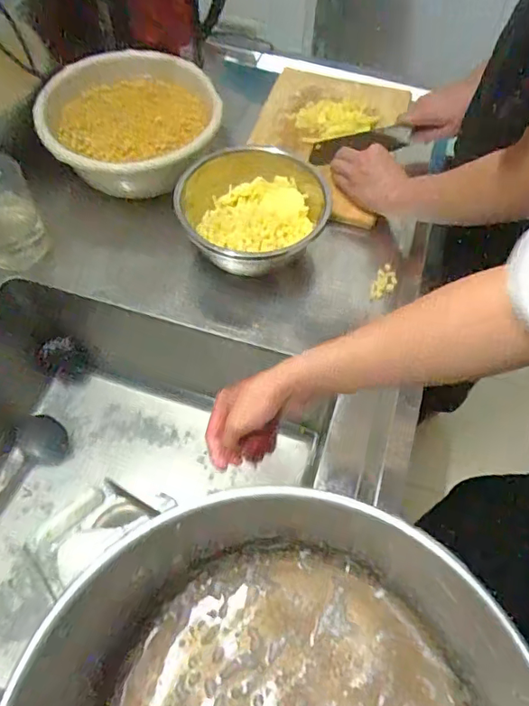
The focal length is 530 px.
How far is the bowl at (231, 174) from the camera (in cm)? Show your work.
Opposite edges: (173, 208), (331, 208)
Physical span: about 23.2 cm
Apparent span = 331 - 173 = 158 px
Depth = focal length * physical span / apparent span = 530 * 23.2 / 158 = 77.8 cm
